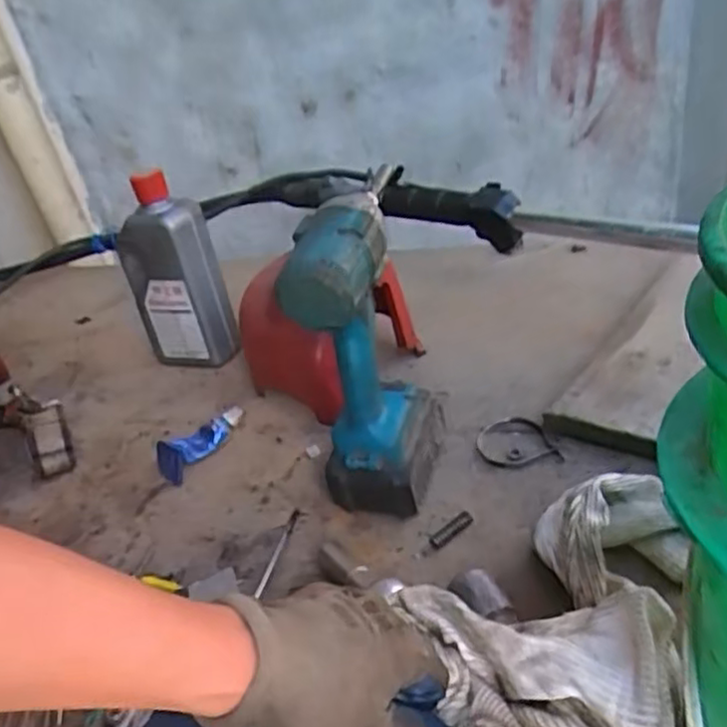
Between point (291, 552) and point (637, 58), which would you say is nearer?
point (291, 552)

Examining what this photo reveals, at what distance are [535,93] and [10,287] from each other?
90.0 cm

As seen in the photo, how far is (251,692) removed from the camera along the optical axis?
338 millimetres

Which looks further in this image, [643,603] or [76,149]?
[76,149]

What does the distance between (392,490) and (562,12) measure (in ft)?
2.710

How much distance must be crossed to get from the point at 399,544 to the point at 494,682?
0.172 meters

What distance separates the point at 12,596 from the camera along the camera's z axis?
0.975 ft

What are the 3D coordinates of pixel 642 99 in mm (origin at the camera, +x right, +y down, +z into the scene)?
(443, -419, 1117)

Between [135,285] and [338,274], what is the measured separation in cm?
43.2

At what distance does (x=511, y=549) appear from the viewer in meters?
0.539

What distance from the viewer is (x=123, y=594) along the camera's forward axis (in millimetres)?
330

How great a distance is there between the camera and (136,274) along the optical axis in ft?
2.592

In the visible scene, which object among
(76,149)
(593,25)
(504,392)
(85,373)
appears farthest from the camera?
(76,149)

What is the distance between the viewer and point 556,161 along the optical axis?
3.932 feet

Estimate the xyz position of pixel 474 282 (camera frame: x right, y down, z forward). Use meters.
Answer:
(0.136, -0.100, 0.865)

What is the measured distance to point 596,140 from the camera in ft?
3.805

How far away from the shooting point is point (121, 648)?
31.4 centimetres

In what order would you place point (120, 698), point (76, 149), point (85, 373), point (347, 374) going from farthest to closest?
point (76, 149), point (85, 373), point (347, 374), point (120, 698)

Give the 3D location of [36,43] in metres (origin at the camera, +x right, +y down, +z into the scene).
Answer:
(-0.659, -0.644, 1.419)

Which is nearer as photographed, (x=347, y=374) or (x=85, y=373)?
(x=347, y=374)

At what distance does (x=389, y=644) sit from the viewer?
36.5 cm

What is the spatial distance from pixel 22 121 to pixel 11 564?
50.53 inches

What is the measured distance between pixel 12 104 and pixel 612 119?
3.546ft
